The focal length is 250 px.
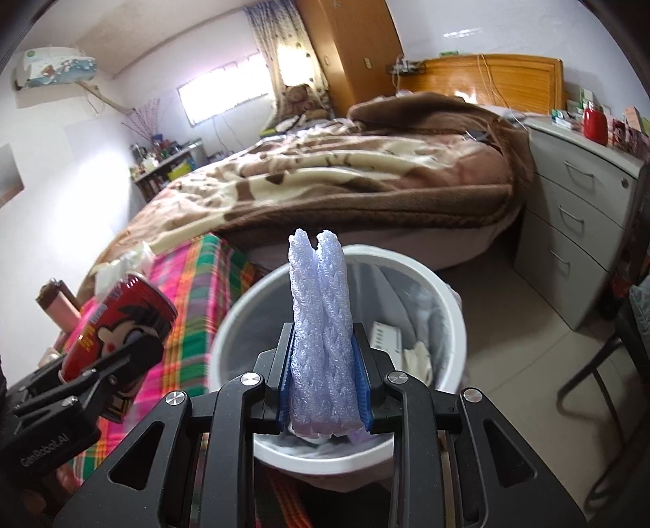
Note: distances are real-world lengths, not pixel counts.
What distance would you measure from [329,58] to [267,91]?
2.637 feet

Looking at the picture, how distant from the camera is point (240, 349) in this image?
0.255 m

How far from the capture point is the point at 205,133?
2.156 metres

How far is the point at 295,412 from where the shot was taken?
0.083m

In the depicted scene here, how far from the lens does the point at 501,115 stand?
567 millimetres

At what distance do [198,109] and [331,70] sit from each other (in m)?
1.395

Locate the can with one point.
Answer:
(122, 325)

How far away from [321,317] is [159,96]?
2.981m

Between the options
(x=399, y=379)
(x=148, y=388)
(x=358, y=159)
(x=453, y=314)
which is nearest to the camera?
(x=399, y=379)

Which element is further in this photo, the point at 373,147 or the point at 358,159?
the point at 373,147

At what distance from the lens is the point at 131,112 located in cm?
171.1

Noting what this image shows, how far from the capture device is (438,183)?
529 mm

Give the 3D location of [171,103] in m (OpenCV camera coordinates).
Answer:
(-1.541, -1.739, 1.845)

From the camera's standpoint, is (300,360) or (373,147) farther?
(373,147)

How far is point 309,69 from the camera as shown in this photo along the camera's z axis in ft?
6.169

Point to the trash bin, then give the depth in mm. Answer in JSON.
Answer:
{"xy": [243, 308], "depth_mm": 271}

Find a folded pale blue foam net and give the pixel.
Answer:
[321,325]

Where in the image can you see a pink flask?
[59,304]

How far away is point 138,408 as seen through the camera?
0.192 m

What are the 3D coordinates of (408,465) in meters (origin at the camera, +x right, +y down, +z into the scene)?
(0.021, 0.046, 0.043)

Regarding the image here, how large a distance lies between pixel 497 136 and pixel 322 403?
2.484 feet
